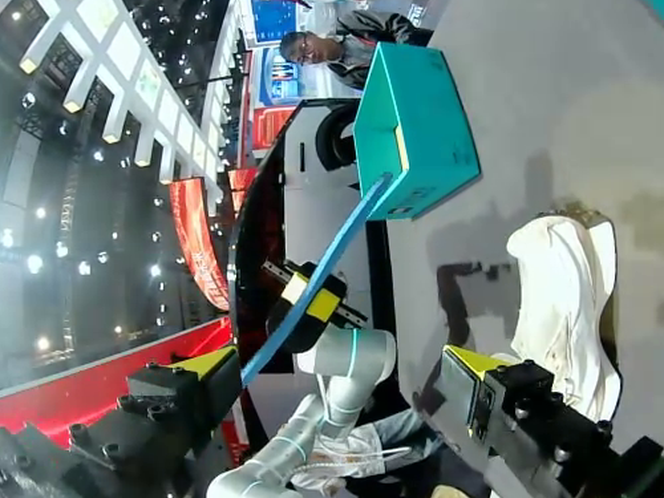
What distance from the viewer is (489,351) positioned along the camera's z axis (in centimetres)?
42.6

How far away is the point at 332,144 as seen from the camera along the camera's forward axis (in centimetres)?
284.4

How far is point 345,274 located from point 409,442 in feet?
5.450

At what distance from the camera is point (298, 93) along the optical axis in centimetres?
640.7

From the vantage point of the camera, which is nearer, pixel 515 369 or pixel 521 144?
pixel 515 369

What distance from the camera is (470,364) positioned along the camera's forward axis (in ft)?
0.264

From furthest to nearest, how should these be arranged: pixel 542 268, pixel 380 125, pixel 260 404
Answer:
pixel 260 404
pixel 380 125
pixel 542 268

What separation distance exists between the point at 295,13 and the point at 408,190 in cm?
700.7

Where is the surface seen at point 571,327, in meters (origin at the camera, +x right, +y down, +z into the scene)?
(0.203, 0.066, 0.167)

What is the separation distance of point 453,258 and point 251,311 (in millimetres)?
2529

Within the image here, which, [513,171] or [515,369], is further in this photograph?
[513,171]

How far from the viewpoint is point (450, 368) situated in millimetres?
91

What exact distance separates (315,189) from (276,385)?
201.6cm

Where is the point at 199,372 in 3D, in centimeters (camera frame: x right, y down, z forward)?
(-4.4, 4.0, 7.9)

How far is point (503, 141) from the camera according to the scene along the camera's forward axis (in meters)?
0.350

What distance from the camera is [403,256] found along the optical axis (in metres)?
0.890

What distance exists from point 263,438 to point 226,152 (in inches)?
262.05

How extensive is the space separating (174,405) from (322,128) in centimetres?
305.5

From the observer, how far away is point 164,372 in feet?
0.235

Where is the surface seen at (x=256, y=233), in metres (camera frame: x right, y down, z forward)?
(-0.750, -0.161, 2.747)

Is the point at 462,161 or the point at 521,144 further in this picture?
the point at 462,161

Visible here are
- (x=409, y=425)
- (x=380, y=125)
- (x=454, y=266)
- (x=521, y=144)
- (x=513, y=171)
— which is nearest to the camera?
(x=521, y=144)

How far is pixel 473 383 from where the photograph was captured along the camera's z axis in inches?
2.89
